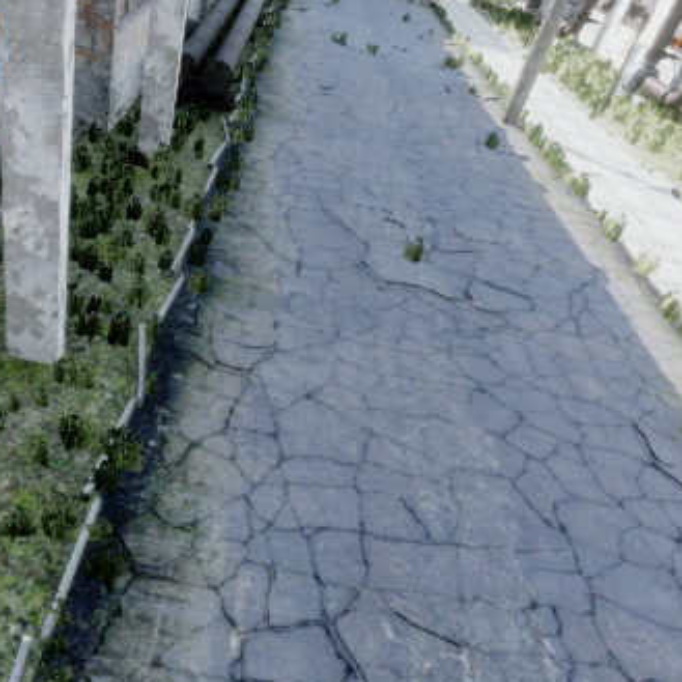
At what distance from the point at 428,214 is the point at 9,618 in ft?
37.7

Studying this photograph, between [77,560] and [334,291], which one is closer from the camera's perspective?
[77,560]

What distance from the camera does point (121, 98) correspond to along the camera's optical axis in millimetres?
14268

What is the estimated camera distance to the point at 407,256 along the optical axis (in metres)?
12.4

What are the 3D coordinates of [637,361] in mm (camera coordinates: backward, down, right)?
(-11544, 371, 4547)

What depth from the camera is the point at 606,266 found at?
14577mm

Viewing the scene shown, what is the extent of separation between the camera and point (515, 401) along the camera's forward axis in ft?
31.6

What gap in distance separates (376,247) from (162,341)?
5.17 meters

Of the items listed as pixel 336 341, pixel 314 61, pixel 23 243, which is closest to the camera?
pixel 23 243

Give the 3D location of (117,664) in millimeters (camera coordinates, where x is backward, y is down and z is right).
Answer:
(-4901, 2569, -1780)

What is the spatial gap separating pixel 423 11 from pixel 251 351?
118 ft

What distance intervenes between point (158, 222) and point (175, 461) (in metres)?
5.06

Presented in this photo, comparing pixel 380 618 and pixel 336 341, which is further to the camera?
pixel 336 341

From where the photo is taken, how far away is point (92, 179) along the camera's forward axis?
1135cm

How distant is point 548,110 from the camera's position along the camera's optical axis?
25.2 meters

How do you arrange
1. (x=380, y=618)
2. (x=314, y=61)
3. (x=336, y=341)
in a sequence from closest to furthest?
(x=380, y=618)
(x=336, y=341)
(x=314, y=61)

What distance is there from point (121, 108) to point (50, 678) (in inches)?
505

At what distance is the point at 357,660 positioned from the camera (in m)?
5.55

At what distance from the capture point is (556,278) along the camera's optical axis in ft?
44.1

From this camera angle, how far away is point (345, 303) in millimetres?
10547

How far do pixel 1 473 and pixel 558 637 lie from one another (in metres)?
5.55

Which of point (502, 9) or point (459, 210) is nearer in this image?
point (459, 210)

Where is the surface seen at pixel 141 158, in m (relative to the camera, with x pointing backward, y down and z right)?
(-12.64, -3.55, -3.93)
